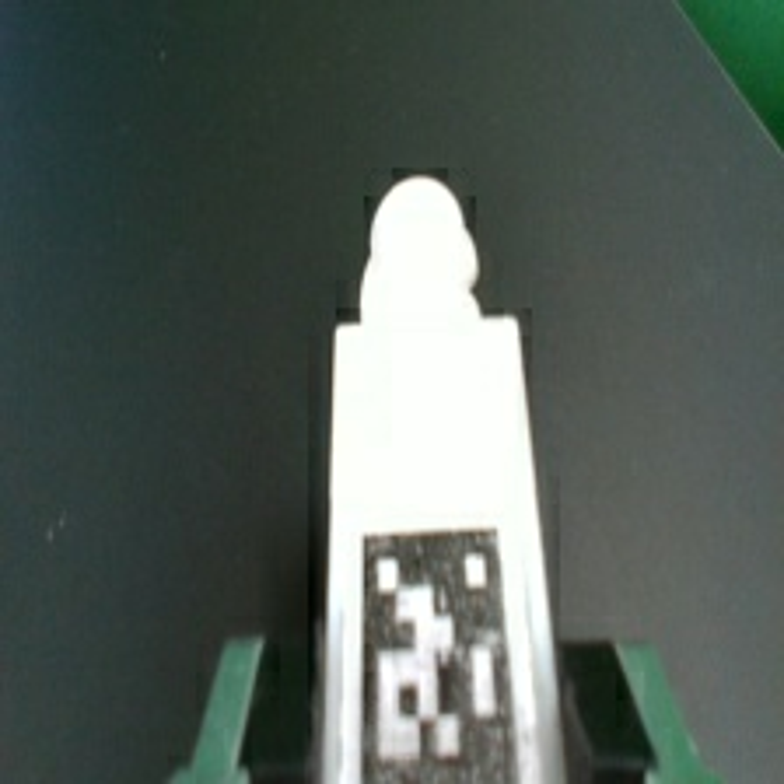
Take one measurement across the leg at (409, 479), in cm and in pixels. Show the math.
Actual size ≈ 2.9 cm
Edges: (330, 479), (533, 479)
Size in the image = 533 − 330 = 203 px
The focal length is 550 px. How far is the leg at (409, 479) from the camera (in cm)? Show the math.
Distance from the camera = focal length × actual size ÷ size in the image = 550 × 2.9 ÷ 203 = 7.9 cm
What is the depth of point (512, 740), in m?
0.067
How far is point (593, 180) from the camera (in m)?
0.147
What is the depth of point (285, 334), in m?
0.128
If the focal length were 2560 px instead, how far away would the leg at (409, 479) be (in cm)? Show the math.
Distance from the camera = focal length × actual size ÷ size in the image = 2560 × 2.9 ÷ 203 = 36.6 cm
